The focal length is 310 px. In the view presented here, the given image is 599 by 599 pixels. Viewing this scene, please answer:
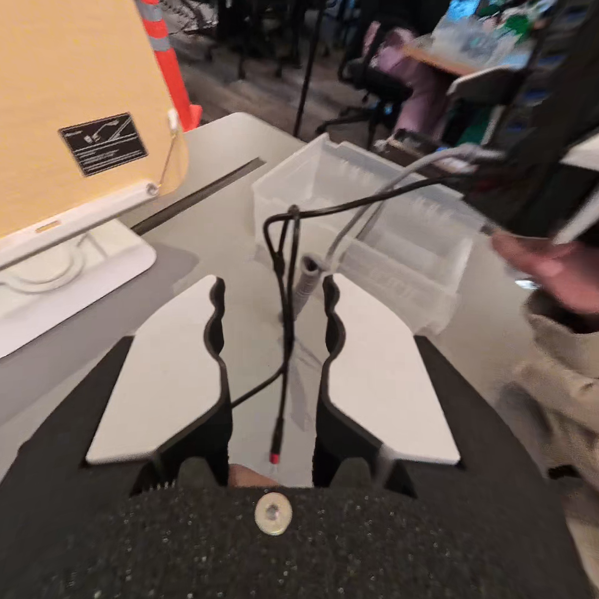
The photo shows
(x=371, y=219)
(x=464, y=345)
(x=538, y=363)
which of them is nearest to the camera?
(x=538, y=363)

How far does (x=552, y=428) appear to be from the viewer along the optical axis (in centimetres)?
36.7

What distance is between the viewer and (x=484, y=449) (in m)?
0.07

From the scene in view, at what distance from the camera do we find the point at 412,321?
1.364 feet

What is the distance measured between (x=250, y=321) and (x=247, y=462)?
6.31 inches

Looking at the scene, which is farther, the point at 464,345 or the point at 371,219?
the point at 371,219

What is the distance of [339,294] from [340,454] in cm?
5.4

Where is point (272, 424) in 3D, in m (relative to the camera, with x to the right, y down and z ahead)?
(-0.029, 0.131, 0.316)

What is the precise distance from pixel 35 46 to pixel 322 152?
1.290 feet

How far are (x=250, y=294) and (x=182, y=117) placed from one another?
180.2 cm

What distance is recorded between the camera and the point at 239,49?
2.92m

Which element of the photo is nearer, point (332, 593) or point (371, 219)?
point (332, 593)

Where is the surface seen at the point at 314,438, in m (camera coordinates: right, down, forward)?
(0.014, 0.145, 0.318)

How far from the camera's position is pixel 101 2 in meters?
0.25

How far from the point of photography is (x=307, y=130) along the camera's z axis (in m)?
2.19

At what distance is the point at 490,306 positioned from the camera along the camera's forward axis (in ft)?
1.63

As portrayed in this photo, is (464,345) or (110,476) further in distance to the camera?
(464,345)

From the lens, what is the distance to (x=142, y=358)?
80 mm

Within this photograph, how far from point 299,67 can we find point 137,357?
3.63 meters

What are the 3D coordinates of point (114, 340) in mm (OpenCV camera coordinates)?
(-211, 47, 331)

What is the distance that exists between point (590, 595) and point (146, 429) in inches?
3.07

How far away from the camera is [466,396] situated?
0.249 feet

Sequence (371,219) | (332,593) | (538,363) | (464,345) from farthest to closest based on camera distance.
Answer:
(371,219) → (464,345) → (538,363) → (332,593)
